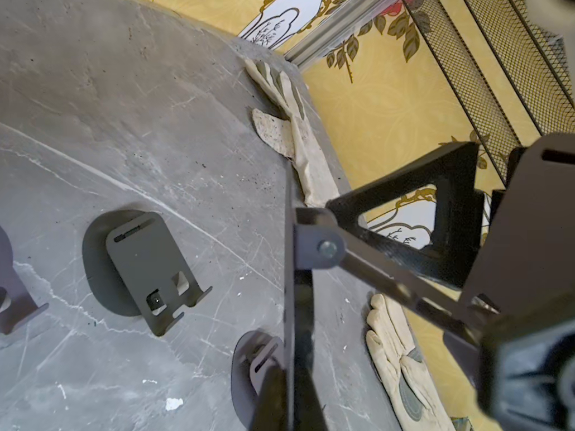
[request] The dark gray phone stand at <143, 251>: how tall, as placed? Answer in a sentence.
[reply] In this pose, the height of the dark gray phone stand at <143, 251> is 0.8 inches.
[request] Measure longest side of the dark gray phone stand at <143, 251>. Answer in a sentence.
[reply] From one end to the other, the dark gray phone stand at <143, 251> is roughly 3.1 inches.
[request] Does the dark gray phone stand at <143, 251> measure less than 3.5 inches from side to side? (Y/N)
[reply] Y
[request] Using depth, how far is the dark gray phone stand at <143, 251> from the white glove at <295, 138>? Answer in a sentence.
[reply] As the crow flies, the dark gray phone stand at <143, 251> to the white glove at <295, 138> is 12.3 inches.
